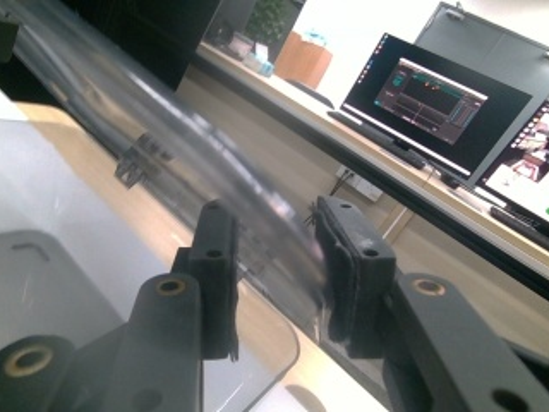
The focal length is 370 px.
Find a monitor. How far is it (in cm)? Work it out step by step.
Pixel: (445, 109)
Edges: (368, 63), (498, 139)
Span in pixels = √((498 - 368)² + (139 - 63)²) = 151 px
True span ≈ 58.5 cm
Depth = focal length × true span / span in pixels = 370 × 58.5 / 151 = 143.3 cm
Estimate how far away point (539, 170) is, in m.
1.293
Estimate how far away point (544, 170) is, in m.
1.284
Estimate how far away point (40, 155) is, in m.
0.273
